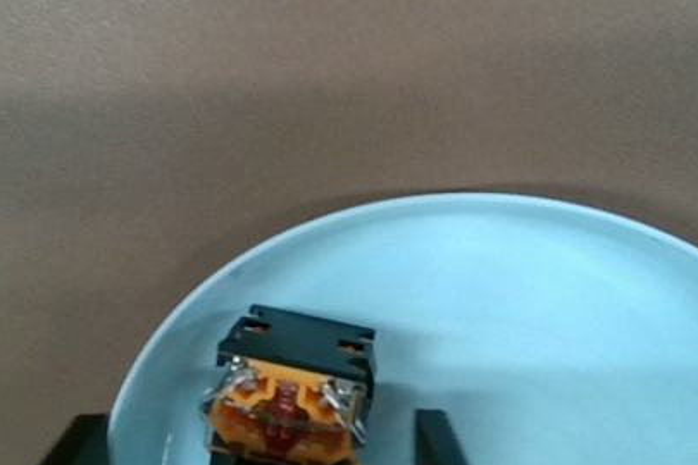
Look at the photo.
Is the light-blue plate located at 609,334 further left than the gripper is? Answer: no
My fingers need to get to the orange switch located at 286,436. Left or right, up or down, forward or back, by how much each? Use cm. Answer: Looks like 0.6 cm right, 1.1 cm up and 2.1 cm back.
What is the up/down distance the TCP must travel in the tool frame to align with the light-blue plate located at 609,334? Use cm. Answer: Nudge it 2.9 cm up.
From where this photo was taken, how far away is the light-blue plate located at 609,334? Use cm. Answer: It's roughly 15.3 cm from the lens.
